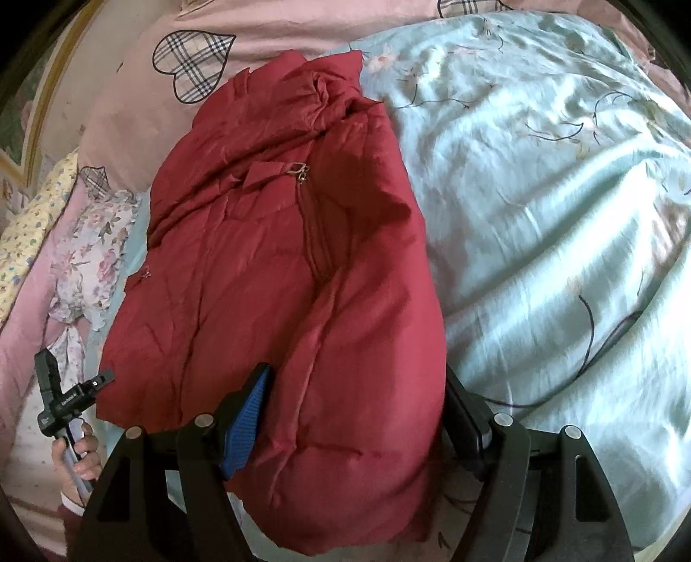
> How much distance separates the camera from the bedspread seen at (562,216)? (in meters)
Roughly 0.111 m from the viewpoint.
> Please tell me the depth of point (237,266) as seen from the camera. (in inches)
Point (237,266) sits about 8.2 in away.
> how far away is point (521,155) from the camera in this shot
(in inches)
The depth is 5.9 in.
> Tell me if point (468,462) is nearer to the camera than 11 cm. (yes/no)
Yes.
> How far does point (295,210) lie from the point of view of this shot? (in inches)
Maybe 8.2 in.
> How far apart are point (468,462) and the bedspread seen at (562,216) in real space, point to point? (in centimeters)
Straight line: 13.6 cm.
